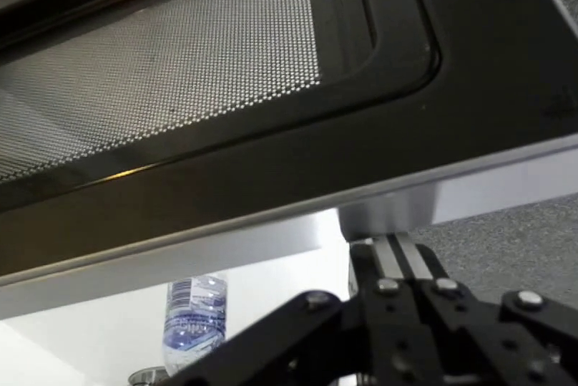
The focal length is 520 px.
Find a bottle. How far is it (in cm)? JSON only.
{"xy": [195, 301], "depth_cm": 63.6}
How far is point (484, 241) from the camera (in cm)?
225.5
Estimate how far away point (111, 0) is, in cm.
33.8
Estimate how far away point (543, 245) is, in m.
2.275
